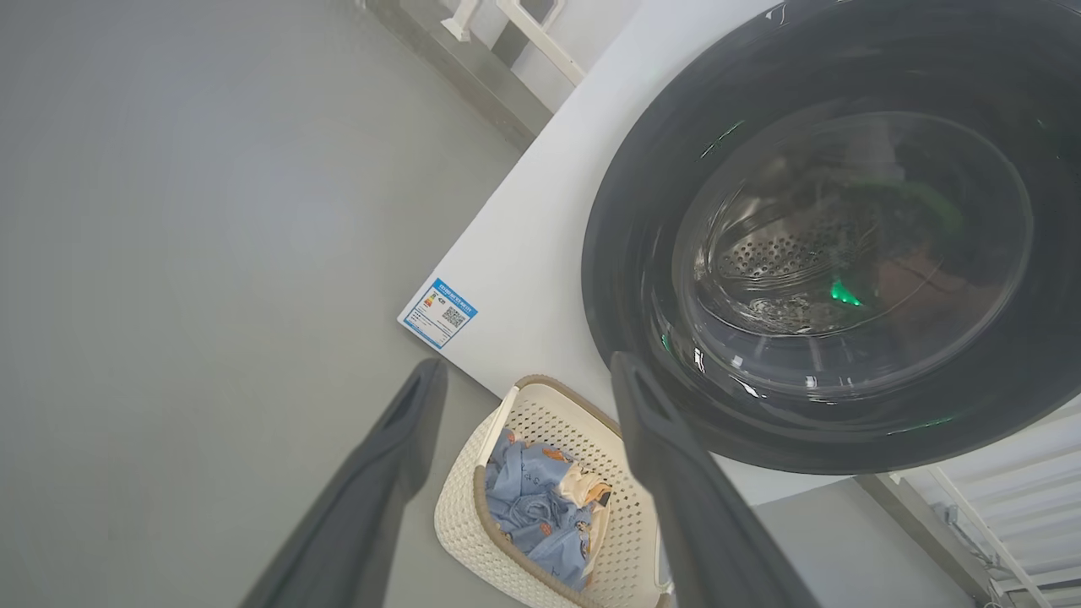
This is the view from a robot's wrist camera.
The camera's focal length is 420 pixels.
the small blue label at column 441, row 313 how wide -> 2.5 in
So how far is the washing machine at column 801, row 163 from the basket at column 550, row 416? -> 16.1 in
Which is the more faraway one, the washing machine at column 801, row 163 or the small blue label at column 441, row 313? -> The small blue label
